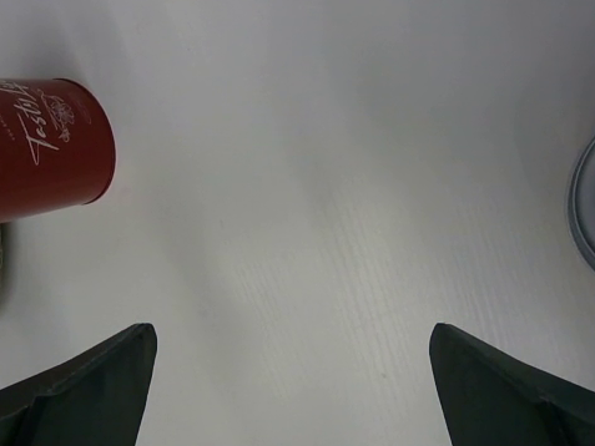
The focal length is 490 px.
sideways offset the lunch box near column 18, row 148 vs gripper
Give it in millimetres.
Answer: 151 millimetres to the left to line up with the lunch box near column 18, row 148.
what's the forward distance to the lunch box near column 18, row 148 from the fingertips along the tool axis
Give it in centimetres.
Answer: About 14.2 centimetres, forward only.
